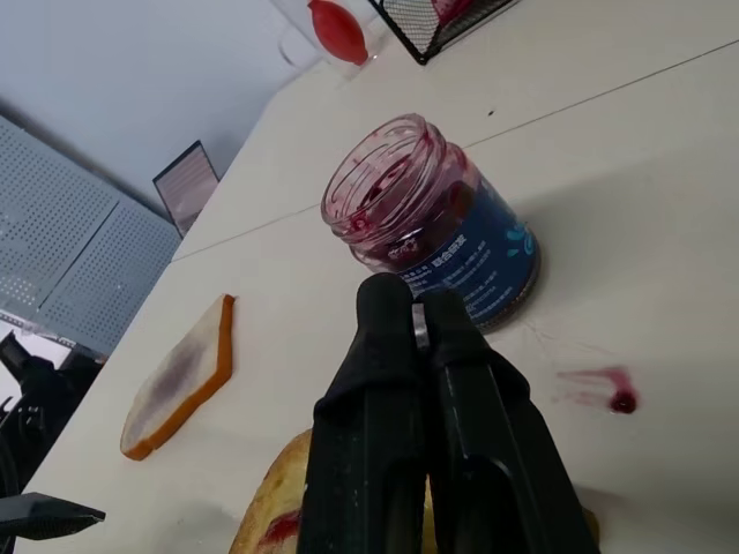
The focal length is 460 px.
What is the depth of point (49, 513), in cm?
20.4
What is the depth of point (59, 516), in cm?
20.4
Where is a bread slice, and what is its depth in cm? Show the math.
Location: (196, 368)
Edges: (122, 452), (230, 330)
Size in the image = √((230 − 122)² + (452 − 330)²) = 163 px
Physical size ≈ 13.8 cm
Distance from the camera = focal length × physical size ÷ size in the image = 460 × 13.8 ÷ 163 = 38.9 cm
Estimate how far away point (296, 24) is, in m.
0.537
